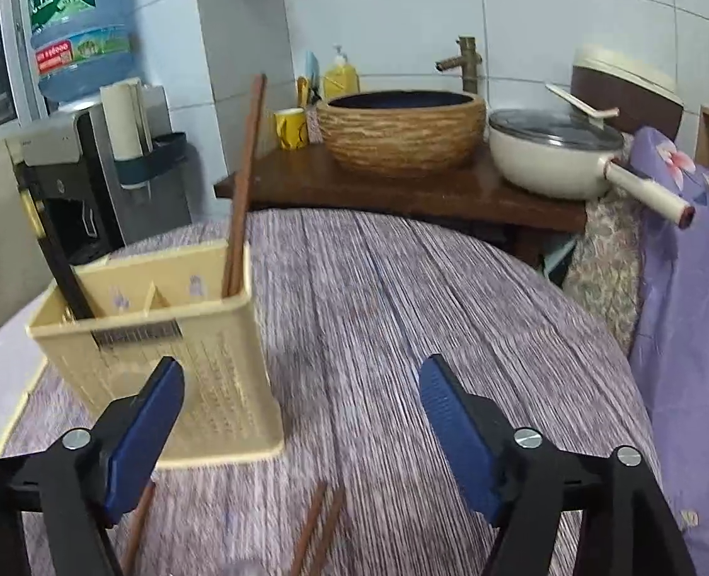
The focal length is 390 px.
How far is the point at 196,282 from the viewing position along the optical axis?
0.25 m

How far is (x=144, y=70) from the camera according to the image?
30.56 inches

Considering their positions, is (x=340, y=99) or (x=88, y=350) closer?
(x=88, y=350)

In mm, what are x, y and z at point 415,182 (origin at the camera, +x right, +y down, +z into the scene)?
(123, -204, 735)

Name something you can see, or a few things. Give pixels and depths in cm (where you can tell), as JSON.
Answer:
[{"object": "black-handled utensil", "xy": [65, 268], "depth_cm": 20.9}, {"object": "white pan", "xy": [553, 155], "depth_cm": 55.5}, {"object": "woven basin", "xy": [402, 130], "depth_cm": 66.5}, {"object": "round purple table", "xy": [396, 306], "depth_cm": 42.6}, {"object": "cream plastic utensil holder", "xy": [169, 350]}]

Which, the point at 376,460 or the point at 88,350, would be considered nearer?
the point at 88,350

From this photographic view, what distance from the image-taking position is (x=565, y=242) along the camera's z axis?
0.65 m

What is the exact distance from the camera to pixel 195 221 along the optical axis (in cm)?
101.1

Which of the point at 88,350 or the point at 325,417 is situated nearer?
the point at 88,350

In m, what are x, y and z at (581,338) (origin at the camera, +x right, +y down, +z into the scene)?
(0.242, 0.057, 0.359)

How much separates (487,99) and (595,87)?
0.35 metres

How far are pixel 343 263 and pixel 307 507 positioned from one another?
1.068 ft

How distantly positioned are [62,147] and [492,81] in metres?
1.09

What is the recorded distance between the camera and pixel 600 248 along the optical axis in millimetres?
608

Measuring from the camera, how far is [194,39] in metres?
0.70

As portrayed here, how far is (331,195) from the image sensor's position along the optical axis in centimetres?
74.4

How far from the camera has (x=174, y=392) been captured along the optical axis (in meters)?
0.10

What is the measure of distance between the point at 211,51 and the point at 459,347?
2.686 feet
